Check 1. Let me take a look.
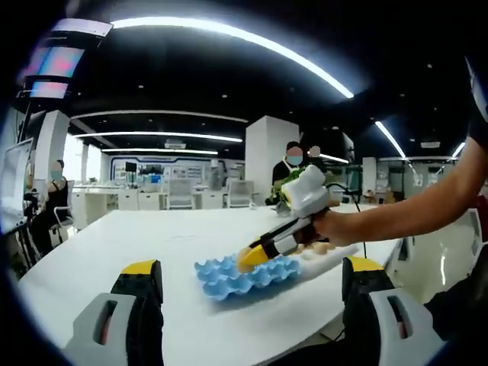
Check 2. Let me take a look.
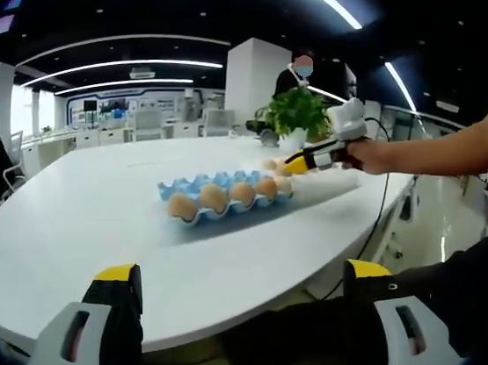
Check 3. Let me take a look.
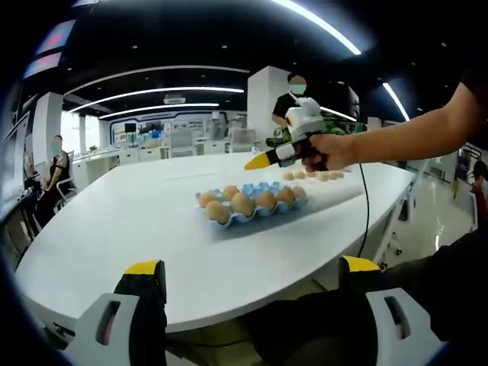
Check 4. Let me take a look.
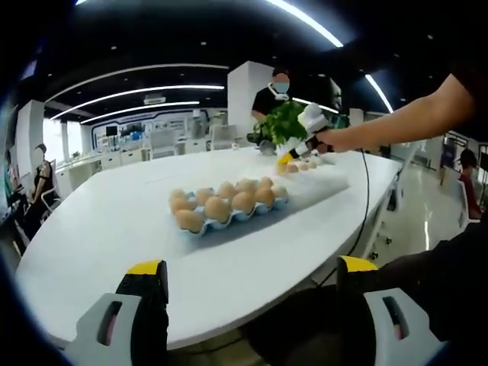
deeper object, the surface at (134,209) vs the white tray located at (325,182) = the white tray located at (325,182)
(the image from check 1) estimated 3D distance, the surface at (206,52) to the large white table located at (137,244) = 2.52 m
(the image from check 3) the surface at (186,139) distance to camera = 2.57 m
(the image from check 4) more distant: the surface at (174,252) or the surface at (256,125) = the surface at (256,125)
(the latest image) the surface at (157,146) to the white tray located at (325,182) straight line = 2.63 m
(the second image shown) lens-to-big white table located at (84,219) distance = 0.24 m
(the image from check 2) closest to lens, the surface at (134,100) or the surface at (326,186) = the surface at (326,186)
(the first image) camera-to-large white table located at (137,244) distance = 0.46 m
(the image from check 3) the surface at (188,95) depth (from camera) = 5.44 m
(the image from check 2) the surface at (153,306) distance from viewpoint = 0.14 m
